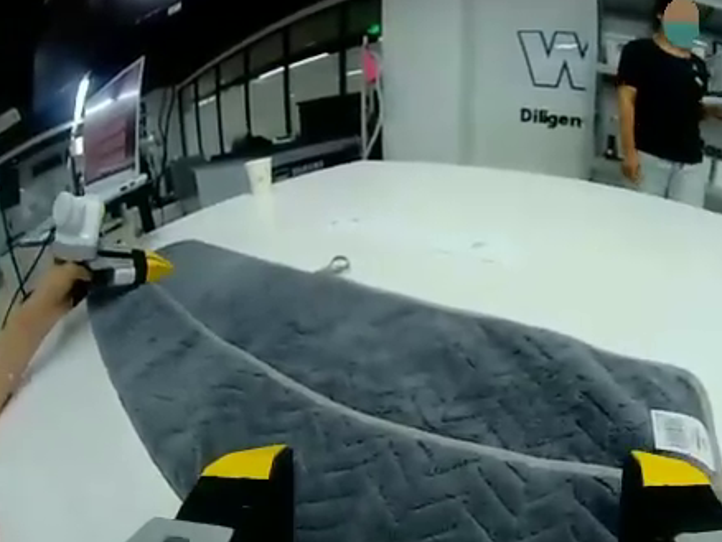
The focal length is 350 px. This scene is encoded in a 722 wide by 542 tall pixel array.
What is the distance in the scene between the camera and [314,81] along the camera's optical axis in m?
3.791

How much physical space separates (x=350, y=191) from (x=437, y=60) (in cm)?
214.6

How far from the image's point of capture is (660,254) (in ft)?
1.103

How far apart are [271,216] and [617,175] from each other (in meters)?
2.016

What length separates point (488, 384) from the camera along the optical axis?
0.638 ft

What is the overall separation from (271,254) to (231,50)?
18.026 feet

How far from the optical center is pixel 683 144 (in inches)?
32.12

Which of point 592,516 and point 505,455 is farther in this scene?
point 505,455

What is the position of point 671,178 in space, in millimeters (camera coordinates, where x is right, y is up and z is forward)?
(1125, 387, 888)

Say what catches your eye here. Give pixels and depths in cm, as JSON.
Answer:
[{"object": "white label", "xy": [670, 430], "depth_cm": 11.9}]

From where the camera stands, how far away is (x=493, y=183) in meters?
0.729

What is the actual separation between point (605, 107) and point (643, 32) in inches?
26.31

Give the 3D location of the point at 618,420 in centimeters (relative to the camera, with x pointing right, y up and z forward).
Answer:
(13.9, -8.4, 14.0)

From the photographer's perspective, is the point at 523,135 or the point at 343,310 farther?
the point at 523,135

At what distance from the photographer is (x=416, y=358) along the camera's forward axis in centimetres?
22.9

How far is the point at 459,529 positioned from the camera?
11.6 cm

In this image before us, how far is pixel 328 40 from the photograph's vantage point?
3.445 meters
